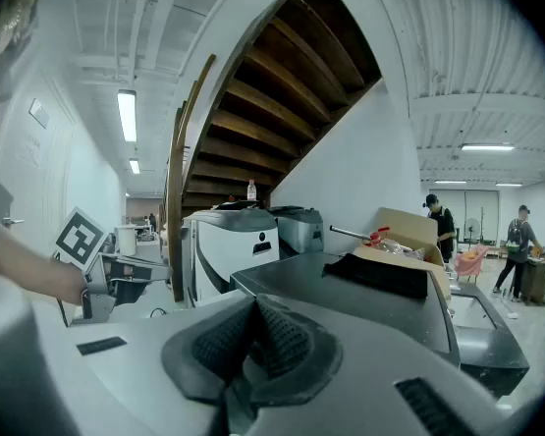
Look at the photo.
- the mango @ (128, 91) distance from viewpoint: No mango in view.
- the surface at (263, 276) distance from viewpoint: 0.47 metres.
- Euclidean distance the surface at (217, 191) to the white wall @ (358, 159): 1.63 metres.
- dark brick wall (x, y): Not in the image.
